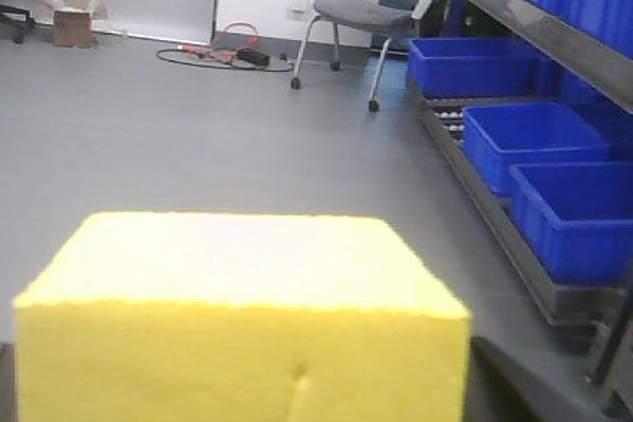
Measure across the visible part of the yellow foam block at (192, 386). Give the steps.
Physical size ≈ 5.0 cm
Opposite edges: (16, 386), (464, 386)
Apparent size = 464 − 16 = 448 px
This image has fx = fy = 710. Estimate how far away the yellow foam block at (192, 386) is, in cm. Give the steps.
Depth = focal length × physical size ÷ apparent size = 710 × 5.0 ÷ 448 = 7.9 cm
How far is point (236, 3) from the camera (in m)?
3.710
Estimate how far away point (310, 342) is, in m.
0.078
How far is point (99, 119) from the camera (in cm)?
279.5
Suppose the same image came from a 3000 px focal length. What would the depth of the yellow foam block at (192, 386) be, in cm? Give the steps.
Depth = focal length × physical size ÷ apparent size = 3000 × 5.0 ÷ 448 = 33.5 cm
